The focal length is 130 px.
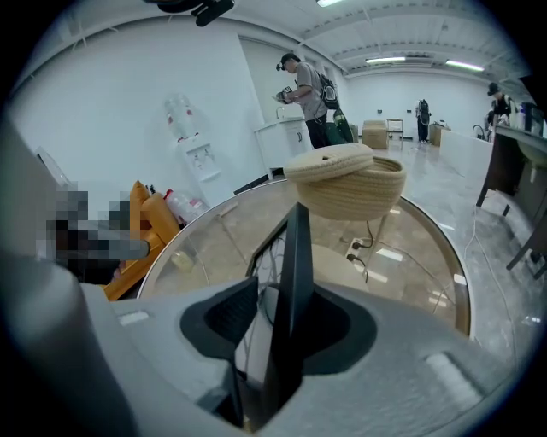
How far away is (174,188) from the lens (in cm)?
117.4

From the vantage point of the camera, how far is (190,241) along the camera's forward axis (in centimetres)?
35.9

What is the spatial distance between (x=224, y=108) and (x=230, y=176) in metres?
0.868

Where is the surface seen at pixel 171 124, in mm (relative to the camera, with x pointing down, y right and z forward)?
(-848, -986, 860)

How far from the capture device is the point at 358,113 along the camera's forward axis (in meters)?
3.688

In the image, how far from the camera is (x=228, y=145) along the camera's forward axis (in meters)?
1.466

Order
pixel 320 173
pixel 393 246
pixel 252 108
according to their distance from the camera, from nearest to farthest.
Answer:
pixel 320 173, pixel 393 246, pixel 252 108

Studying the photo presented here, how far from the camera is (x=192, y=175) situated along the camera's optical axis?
107.2 centimetres

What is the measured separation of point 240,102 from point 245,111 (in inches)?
5.32

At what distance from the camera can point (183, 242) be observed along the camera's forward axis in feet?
1.109

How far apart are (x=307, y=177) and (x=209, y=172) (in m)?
1.261

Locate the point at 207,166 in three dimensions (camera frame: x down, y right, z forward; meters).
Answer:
(-0.468, -0.678, 1.130)

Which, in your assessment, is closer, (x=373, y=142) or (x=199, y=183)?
(x=199, y=183)

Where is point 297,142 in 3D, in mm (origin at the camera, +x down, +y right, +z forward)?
(-985, 265, 1609)

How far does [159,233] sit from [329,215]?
1001 millimetres

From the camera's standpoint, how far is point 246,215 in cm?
47.8

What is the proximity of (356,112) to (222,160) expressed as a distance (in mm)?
5390

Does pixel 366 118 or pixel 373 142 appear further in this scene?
pixel 366 118

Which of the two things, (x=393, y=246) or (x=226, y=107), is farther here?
(x=226, y=107)

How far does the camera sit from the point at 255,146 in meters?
1.720

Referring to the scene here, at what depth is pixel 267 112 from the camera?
1765 mm

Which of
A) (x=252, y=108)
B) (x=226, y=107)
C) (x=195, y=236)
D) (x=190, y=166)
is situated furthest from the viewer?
(x=252, y=108)

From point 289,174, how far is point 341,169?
0.084 meters
